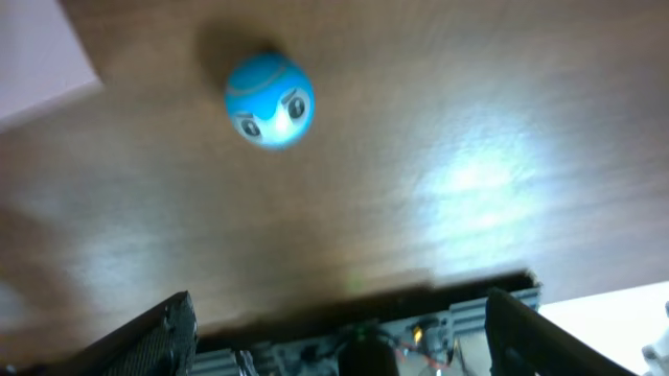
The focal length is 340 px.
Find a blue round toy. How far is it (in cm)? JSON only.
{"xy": [268, 90], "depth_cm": 20.2}
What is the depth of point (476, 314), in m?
0.359
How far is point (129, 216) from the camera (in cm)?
30.2
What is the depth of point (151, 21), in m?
0.228
